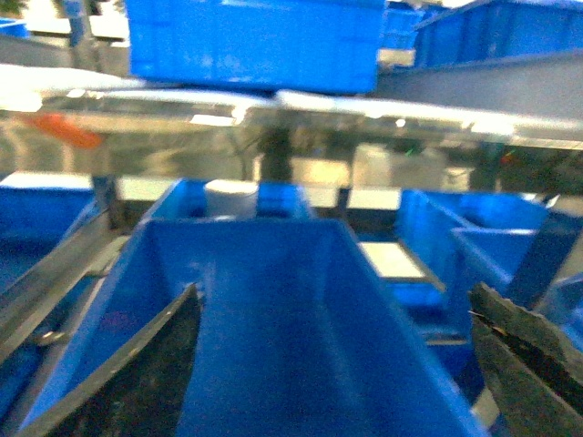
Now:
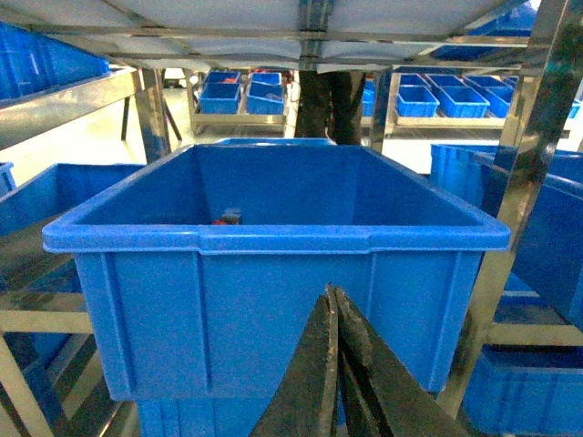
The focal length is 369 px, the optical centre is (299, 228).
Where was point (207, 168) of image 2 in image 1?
[164, 247]
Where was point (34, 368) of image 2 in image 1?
out of view
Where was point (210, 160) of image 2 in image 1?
[168, 239]
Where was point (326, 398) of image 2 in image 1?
on the gripper
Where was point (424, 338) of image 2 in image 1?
out of view
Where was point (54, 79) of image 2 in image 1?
out of view
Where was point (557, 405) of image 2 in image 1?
out of view
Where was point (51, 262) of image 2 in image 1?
out of view
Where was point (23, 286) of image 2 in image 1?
out of view
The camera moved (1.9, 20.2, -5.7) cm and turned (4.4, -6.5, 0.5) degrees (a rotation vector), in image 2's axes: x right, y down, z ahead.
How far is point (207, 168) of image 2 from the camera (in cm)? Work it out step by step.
Same point in image 1: (164, 247)
Lens distortion: small
With the camera's turn undone = (164, 247) rotated by (-4.4, 6.5, -0.5) degrees = (209, 275)
Shift in y = 275 - 168 = 107 px
Pixels from centre = 275 - 228 = 47 px
Depth = (focal length * move down - pixels from centre * move ahead) / shift = (369 * 20.2 - 47 * (-5.7)) / 107 = (7453.8 - (-267.9)) / 107 = 7721.7 / 107 = 72.2 cm
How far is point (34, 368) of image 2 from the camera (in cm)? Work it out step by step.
Same point in image 1: out of view, so can't triangulate
Depth by eye ~ 57.2 cm
